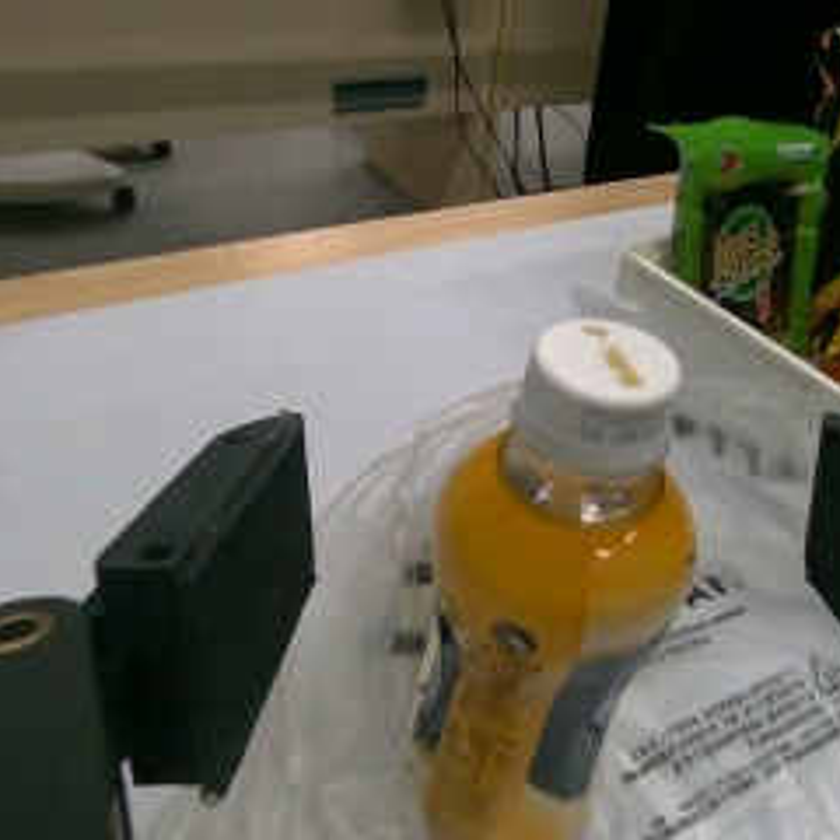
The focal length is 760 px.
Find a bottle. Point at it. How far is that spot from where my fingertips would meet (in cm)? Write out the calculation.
Where the fingertips would meet: at (548, 470), depth ≈ 11.4 cm
Bottle: at (554, 561), depth ≈ 14.8 cm
Forward = object depth − fingertip depth = 14.8 − 11.4 = 3.4 cm
Right of the fingertips ≈ 0.4 cm
Down from the fingertips ≈ 2.0 cm
Distance = √(forward² + right² + down²) = √(3.4² + 0.4² + 2.0²) = 4.0 cm
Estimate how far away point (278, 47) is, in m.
1.381
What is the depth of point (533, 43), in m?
1.631
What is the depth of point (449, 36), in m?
1.551
